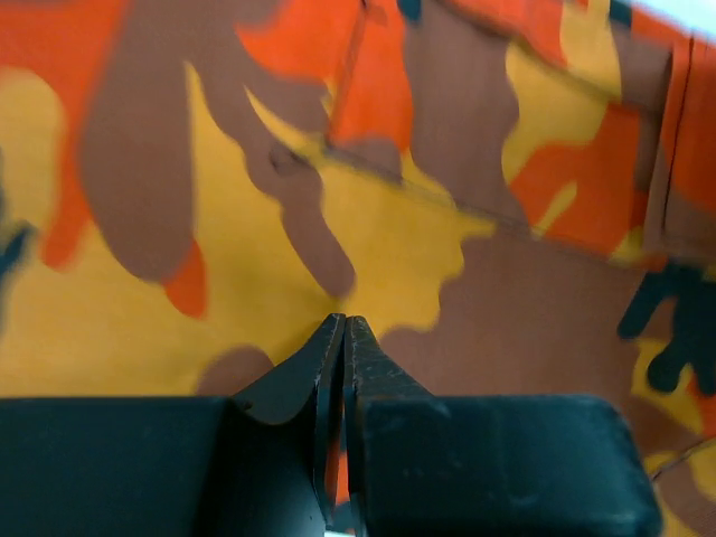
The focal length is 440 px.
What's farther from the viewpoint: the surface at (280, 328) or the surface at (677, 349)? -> The surface at (677, 349).
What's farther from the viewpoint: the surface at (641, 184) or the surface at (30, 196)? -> The surface at (641, 184).
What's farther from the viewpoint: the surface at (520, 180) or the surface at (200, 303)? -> The surface at (520, 180).
